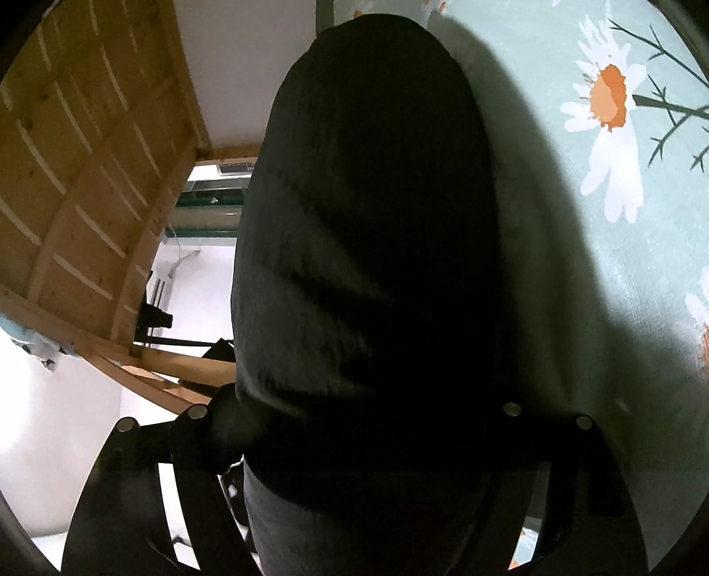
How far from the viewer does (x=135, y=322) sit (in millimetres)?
881

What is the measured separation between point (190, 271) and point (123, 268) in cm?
193.8

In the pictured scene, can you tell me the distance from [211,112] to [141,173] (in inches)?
19.30

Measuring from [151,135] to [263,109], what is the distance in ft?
1.796

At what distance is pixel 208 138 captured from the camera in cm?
116.4

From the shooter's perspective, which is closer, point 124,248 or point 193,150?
point 124,248

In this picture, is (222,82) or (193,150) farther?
(193,150)

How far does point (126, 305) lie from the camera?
812 mm

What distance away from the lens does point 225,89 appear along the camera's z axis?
87.0cm

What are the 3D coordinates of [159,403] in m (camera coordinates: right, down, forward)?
(-0.504, 0.304, 0.542)

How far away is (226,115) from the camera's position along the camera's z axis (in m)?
1.026

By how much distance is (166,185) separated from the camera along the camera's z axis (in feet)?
3.232

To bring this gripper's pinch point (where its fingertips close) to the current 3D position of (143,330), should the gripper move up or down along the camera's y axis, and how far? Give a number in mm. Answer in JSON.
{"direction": "down", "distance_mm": 149}

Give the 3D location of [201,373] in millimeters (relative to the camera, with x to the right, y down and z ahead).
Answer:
(-524, 301, 835)

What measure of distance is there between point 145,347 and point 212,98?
1.171m

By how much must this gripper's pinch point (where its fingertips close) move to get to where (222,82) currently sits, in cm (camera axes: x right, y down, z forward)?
(-55.7, -96.9, 69.9)

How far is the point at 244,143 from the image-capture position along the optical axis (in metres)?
1.243

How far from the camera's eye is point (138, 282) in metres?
0.892

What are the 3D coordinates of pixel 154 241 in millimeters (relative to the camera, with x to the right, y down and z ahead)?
(-883, -224, 983)

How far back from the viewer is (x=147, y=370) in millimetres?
821

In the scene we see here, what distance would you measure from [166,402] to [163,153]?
1.052 metres

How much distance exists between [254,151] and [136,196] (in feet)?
2.294

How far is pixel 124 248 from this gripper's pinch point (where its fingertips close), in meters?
1.099
